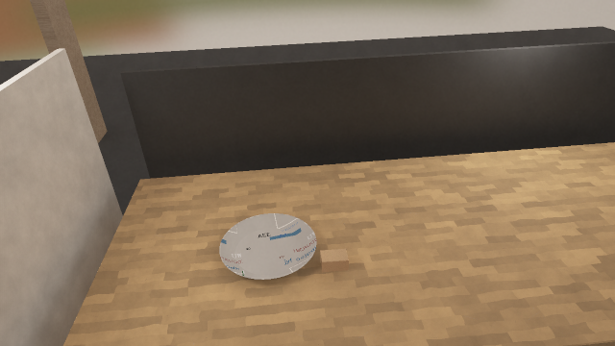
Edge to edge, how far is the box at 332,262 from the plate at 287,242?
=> about 1.3 centimetres
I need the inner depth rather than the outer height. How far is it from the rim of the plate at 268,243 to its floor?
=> about 2.2 centimetres
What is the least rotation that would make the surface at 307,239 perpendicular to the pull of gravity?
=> about 34 degrees
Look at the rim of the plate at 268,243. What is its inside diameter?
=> about 23.3 centimetres
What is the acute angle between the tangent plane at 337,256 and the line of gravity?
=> about 88 degrees
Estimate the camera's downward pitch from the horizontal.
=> about 32 degrees
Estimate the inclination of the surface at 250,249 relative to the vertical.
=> about 90 degrees
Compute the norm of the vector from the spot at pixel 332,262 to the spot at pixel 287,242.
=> about 14.9 centimetres
